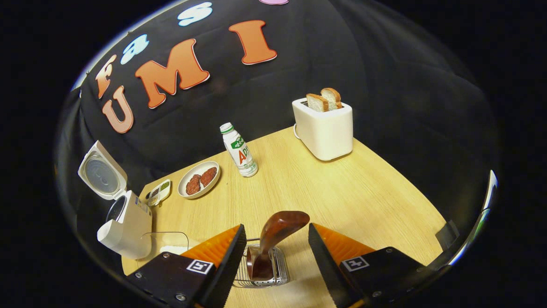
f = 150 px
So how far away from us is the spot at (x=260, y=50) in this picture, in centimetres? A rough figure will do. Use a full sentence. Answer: In this image, the depth of the spot at (x=260, y=50) is roughly 49 cm.
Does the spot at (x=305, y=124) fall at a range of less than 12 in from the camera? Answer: no
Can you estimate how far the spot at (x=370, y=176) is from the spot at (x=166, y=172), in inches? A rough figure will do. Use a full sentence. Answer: In the real scene, the spot at (x=166, y=172) and the spot at (x=370, y=176) are separated by 41 in, point to point.
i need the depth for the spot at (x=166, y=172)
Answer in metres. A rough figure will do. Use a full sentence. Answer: From where the picture was taken, the spot at (x=166, y=172) is about 0.77 m away.
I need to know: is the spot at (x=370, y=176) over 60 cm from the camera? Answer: no
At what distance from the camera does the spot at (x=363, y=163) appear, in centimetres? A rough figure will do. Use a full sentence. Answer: The depth of the spot at (x=363, y=163) is 36 cm.
